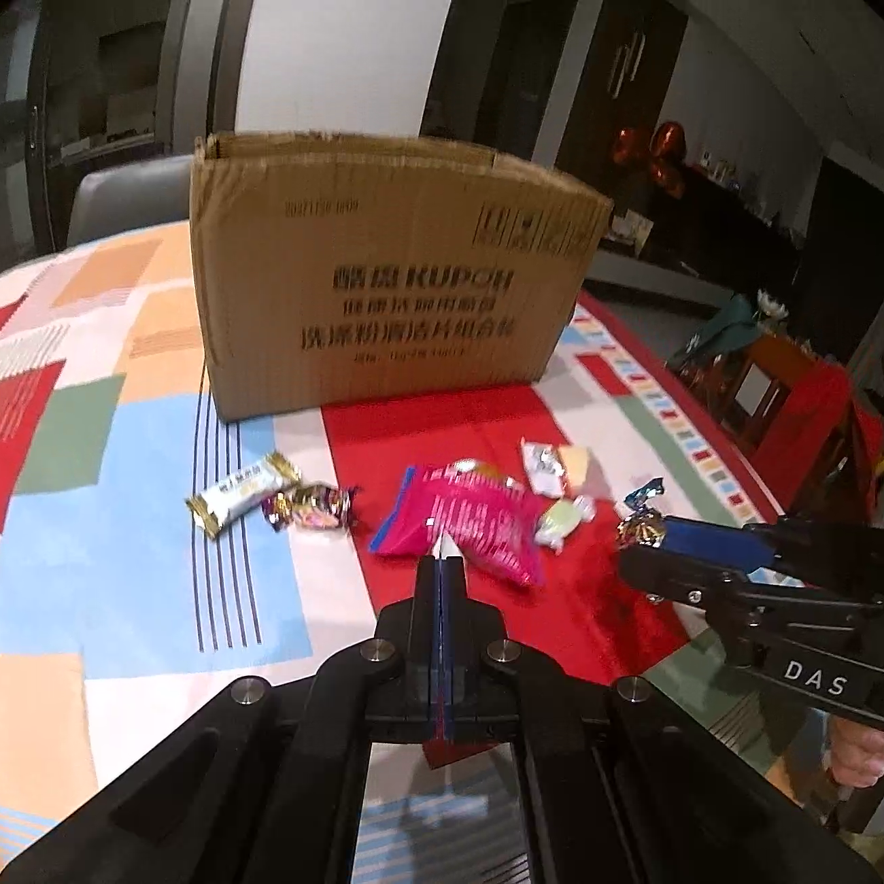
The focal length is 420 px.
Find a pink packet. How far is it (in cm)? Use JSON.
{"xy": [472, 524], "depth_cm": 18.0}
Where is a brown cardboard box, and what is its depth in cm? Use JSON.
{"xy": [390, 273], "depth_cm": 19.2}
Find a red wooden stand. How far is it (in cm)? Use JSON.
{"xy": [791, 402], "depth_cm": 45.1}
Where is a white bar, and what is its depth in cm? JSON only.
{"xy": [241, 494], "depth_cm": 18.6}
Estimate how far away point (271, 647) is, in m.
0.15
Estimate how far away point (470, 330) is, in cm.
24.3
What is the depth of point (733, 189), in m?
2.11
